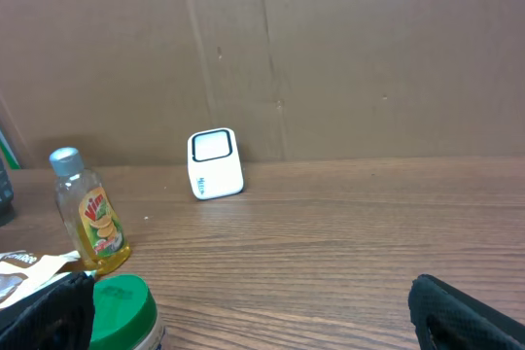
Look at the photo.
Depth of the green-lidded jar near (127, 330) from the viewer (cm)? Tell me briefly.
Looking through the camera, the green-lidded jar near (127, 330) is about 22.5 centimetres away.
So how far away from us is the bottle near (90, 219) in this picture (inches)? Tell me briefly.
Measured from the camera, the bottle near (90, 219) is 15.0 inches away.
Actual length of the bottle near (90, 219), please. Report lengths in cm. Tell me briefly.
Along its longest axis, the bottle near (90, 219) measures 16.6 centimetres.
